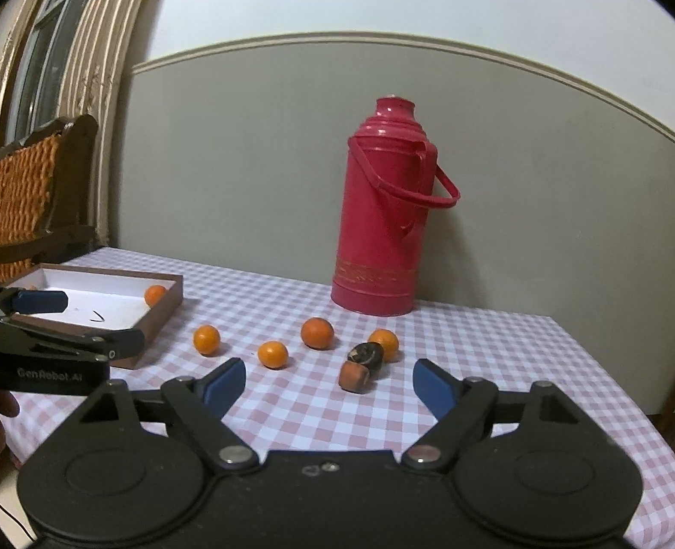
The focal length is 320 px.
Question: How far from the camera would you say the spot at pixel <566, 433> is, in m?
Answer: About 0.053 m from the camera.

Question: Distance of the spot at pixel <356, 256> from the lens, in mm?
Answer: Estimated at 521 mm.

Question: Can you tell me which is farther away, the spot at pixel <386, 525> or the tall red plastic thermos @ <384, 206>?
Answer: The tall red plastic thermos @ <384, 206>, it's more distant.

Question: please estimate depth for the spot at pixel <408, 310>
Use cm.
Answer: Depth: 55.0 cm.

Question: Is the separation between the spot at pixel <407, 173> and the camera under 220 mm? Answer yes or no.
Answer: no

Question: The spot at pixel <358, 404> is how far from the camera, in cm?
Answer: That's 29.3 cm.

